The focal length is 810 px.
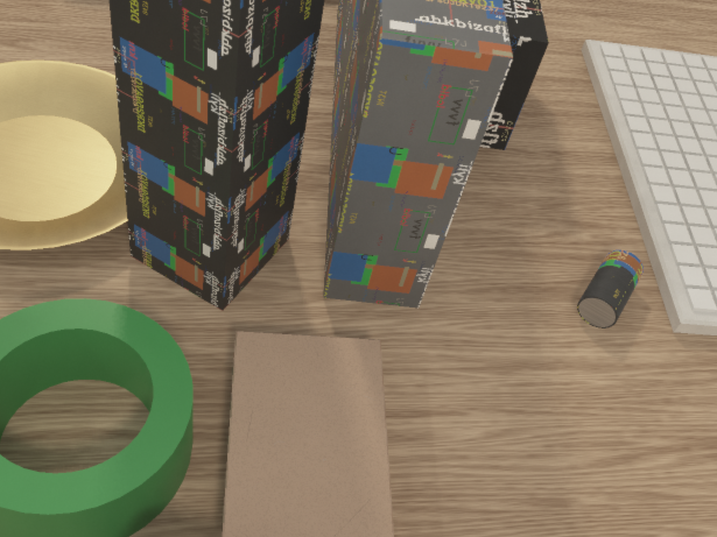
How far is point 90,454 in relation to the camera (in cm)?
40.5

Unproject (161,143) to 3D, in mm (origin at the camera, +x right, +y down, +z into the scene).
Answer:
(-97, -62, 400)

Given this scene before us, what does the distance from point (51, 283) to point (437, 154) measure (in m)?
0.236

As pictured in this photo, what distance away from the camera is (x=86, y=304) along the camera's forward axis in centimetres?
40.4

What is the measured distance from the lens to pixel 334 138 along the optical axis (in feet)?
1.821

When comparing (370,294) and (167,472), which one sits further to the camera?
(370,294)

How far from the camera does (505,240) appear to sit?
548 millimetres

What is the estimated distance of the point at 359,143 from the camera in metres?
0.395

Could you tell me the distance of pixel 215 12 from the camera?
0.326 meters

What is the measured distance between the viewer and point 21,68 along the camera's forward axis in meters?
0.548

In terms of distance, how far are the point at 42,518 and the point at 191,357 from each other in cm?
13.1

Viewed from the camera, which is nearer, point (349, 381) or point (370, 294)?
point (349, 381)

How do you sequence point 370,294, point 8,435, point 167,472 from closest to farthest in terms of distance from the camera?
point 167,472 < point 8,435 < point 370,294

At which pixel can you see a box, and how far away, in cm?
[408,103], 37.5 cm

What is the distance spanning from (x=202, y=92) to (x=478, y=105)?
0.415 ft

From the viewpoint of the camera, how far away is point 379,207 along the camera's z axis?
42.9cm

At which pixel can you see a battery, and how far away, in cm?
(610, 289), 50.0 cm

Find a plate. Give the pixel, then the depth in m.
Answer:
[13, 156], 0.517 m

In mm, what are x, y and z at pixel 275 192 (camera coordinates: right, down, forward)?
(-46, -43, 453)

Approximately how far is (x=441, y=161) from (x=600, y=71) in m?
0.331
